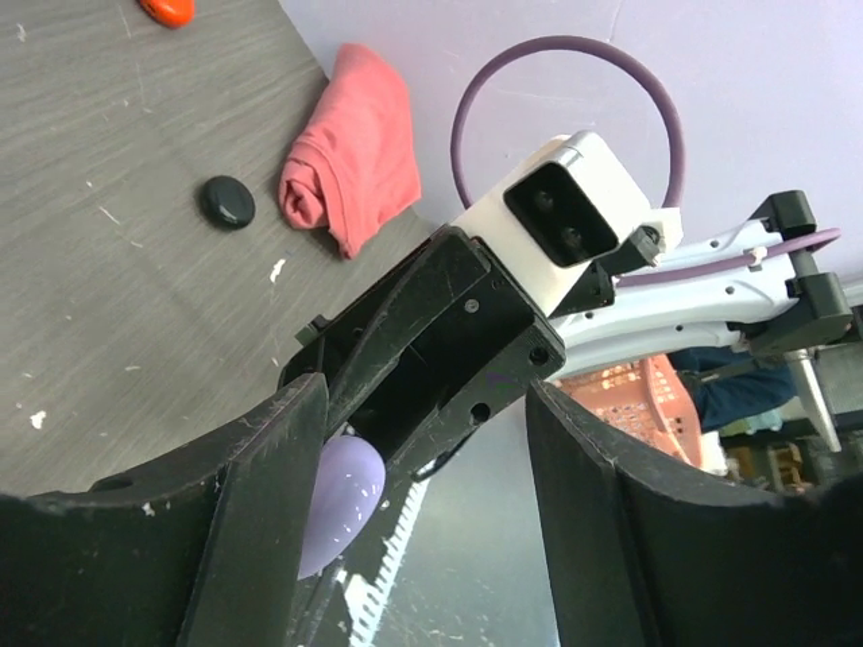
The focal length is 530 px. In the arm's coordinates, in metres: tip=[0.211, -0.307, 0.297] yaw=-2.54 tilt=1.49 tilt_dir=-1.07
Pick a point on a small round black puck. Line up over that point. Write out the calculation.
Small round black puck: at (225, 201)
Where the gripper would land: (45, 517)
Gap right in the image ≈ 0.037 m
Gap up in the image ≈ 0.262 m
Image right, in the arm's axes = (cos(yaw), sin(yaw)) = (cos(-2.54), sin(-2.54)) = (-0.824, -0.566)
Image up, in the arm's axes = (-sin(yaw), cos(yaw)) = (0.566, -0.824)
Move = gap right × image right + gap up × image up = 0.037 × (-0.824, -0.566) + 0.262 × (0.566, -0.824) = (0.118, -0.237) m
Goal = tip + move = (0.211, -0.307) + (0.118, -0.237) = (0.329, -0.544) m
Length of the move = √(0.118² + (-0.237)²) = 0.265 m
Already lined up (within 0.02 m)? 0.265 ≥ 0.02, so no
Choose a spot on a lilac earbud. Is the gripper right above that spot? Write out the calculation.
Lilac earbud: at (352, 475)
Where the gripper would land: (45, 517)
Gap right in the image ≈ 0.007 m
Gap up in the image ≈ -0.018 m (as if seen from straight overhead; perspective puts the point's pixel above the landing spot)
Image right, in the arm's axes = (cos(yaw), sin(yaw)) = (cos(-2.54), sin(-2.54)) = (-0.824, -0.566)
Image up, in the arm's axes = (-sin(yaw), cos(yaw)) = (0.566, -0.824)
Move = gap right × image right + gap up × image up = 0.007 × (-0.824, -0.566) + (-0.018) × (0.566, -0.824) = (-0.016, 0.011) m
Goal = tip + move = (0.211, -0.307) + (-0.016, 0.011) = (0.195, -0.296) m
Length of the move = √((-0.016)² + 0.011²) = 0.019 m
Lined up (within 0.02 m)? 0.019 < 0.02, so yes
